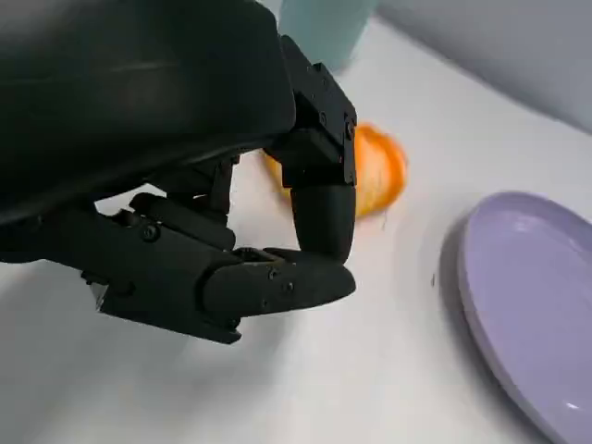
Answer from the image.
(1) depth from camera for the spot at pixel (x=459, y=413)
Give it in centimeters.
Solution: 20.2 cm
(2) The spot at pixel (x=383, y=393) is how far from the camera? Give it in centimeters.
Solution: 19.4 cm
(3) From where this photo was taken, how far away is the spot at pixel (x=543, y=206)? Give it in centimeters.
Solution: 29.3 cm
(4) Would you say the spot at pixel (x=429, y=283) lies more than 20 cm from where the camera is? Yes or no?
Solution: Yes
